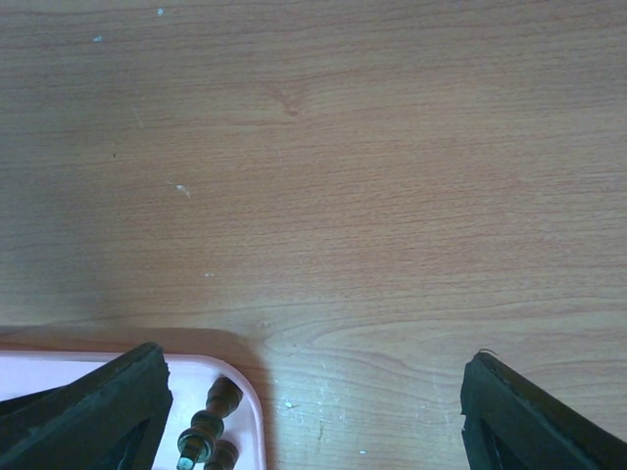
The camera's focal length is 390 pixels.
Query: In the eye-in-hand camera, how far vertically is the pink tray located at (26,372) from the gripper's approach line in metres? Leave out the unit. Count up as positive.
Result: -0.100
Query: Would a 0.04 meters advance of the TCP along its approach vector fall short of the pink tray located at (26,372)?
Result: Yes
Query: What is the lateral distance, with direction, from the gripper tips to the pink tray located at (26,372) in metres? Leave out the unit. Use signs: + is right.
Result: -0.173
